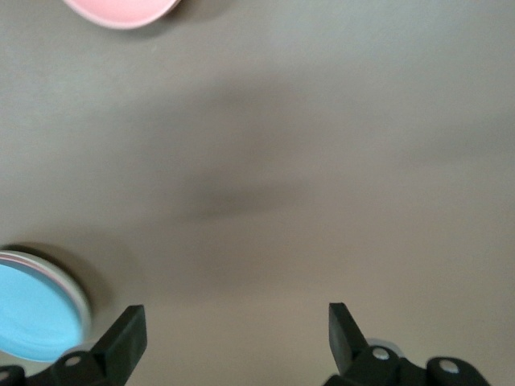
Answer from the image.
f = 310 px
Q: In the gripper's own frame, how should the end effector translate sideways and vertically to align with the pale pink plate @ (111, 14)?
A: The sideways and vertical offset from the gripper's axis to the pale pink plate @ (111, 14) is 12.7 centimetres to the left and 21.3 centimetres up.
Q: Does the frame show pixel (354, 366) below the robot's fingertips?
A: Yes.
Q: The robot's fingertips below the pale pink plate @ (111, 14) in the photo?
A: Yes.
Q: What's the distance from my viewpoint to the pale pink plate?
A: Along the camera's viewing axis, the pale pink plate is 28.9 centimetres out.
